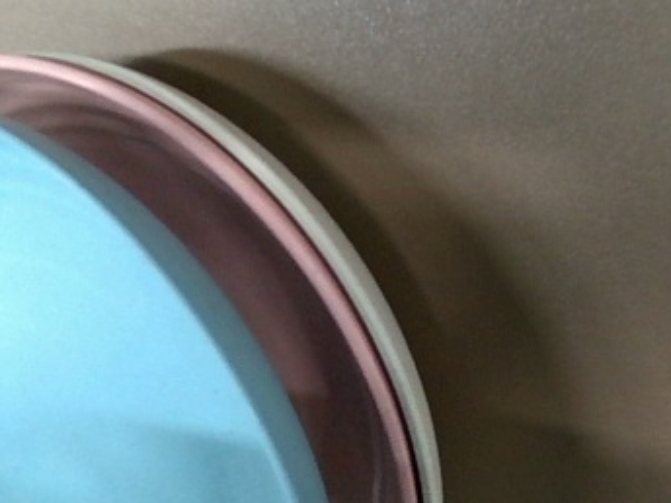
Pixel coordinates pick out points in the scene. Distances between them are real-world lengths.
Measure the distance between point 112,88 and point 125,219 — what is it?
0.03 m

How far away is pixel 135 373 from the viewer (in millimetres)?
187

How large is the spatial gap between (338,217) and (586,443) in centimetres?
7.9

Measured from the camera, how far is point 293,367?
7.10 inches

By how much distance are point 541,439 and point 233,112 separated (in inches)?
4.30

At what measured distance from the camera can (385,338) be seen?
148 millimetres

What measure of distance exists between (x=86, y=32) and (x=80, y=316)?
7.9 cm

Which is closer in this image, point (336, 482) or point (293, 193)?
point (293, 193)

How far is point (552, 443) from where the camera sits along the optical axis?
0.558 ft

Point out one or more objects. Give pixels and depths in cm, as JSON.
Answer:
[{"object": "beige plate", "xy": [389, 349], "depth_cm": 14.9}, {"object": "pink plate", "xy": [318, 346], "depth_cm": 17.6}, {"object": "blue plate", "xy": [14, 425], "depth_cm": 21.6}]

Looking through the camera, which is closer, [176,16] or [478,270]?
[478,270]

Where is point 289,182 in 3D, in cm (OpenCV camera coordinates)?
(-0.9, -1.3, 15.2)

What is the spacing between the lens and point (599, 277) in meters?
0.15

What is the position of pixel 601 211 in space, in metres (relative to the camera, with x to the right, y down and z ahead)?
(0.053, -0.008, 0.148)

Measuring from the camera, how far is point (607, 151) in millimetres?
144

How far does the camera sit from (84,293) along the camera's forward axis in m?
0.18

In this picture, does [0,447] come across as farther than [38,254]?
Yes

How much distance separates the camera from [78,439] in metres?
0.21
